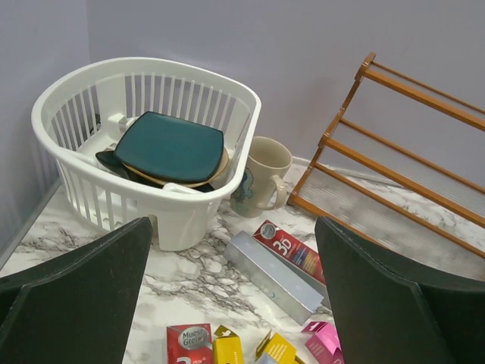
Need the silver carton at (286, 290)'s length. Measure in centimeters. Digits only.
16.7
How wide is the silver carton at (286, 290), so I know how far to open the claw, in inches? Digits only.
2.2
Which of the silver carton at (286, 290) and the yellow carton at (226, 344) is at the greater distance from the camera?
silver carton
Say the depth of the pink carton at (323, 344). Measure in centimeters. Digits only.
40.8
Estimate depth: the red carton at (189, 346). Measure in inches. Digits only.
14.0
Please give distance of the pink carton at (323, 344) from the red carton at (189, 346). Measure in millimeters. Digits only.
186
